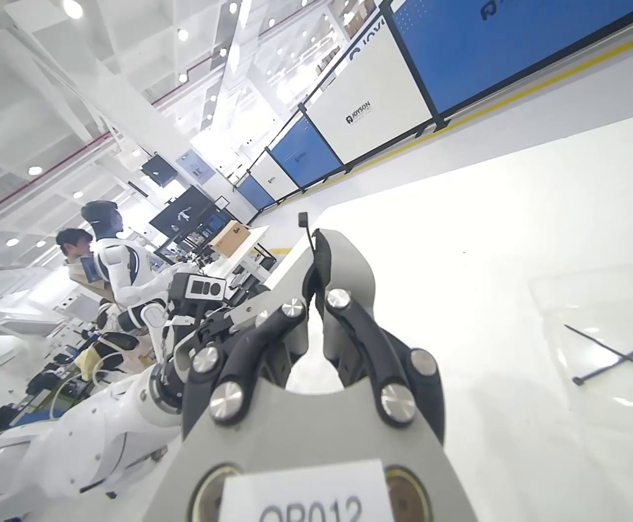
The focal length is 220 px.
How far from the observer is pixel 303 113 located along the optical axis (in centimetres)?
260.7

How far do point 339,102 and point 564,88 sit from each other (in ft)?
5.658

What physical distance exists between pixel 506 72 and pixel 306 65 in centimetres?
416.4

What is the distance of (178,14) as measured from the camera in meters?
3.217

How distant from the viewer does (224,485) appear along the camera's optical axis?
4.3 centimetres

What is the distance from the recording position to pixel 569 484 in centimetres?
13.7

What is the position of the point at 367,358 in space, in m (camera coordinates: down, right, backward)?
(0.035, 0.011, -0.067)

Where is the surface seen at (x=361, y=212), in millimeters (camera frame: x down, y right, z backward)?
(-85, 80, -588)

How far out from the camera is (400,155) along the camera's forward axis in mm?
2183

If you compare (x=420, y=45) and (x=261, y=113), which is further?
(x=261, y=113)

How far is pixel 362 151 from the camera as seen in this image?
8.505ft

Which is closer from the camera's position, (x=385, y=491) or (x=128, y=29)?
(x=385, y=491)

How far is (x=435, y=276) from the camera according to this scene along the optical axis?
0.313 metres

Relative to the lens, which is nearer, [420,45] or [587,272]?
[587,272]

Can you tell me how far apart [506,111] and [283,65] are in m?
4.686

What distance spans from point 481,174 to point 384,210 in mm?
200

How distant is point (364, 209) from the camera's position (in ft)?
1.942
